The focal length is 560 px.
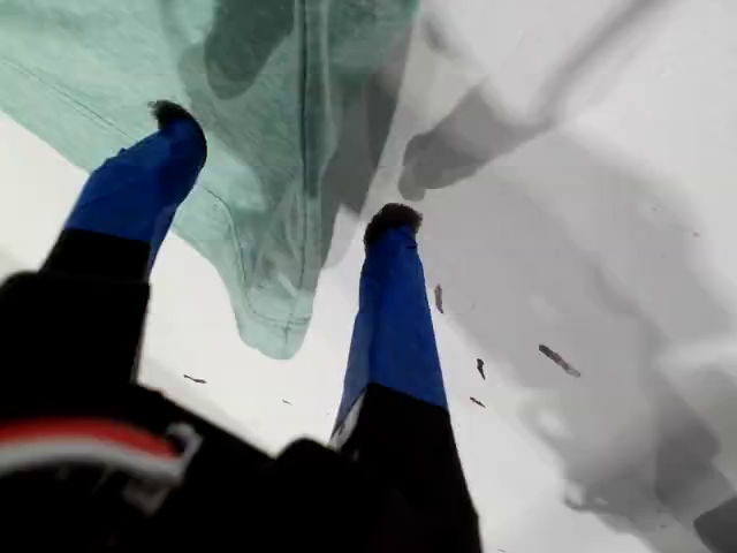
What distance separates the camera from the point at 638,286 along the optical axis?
0.155m
